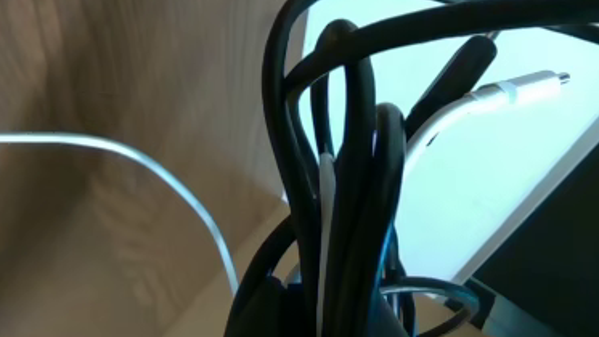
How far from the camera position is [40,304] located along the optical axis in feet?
1.741

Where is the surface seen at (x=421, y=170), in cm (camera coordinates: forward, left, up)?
(75.6, -17.8, -0.3)

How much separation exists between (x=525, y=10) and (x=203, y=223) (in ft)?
2.416

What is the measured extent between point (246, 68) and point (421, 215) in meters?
0.405

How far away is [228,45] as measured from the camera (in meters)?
0.537

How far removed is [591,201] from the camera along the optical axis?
3.650ft

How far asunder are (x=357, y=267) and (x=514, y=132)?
1.897 feet

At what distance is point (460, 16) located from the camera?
85 millimetres

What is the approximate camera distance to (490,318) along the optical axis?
102.4cm

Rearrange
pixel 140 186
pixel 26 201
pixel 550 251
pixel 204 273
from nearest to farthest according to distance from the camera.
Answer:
pixel 26 201 < pixel 140 186 < pixel 204 273 < pixel 550 251

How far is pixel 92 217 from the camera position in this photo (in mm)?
518

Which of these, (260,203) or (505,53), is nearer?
(505,53)

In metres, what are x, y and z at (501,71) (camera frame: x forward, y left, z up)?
(0.548, -0.219, 0.105)

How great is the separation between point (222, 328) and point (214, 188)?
333 mm

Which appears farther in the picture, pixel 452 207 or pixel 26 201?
pixel 452 207

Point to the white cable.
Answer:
(124, 145)

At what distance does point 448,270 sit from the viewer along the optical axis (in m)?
0.920

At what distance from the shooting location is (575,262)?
1040 millimetres
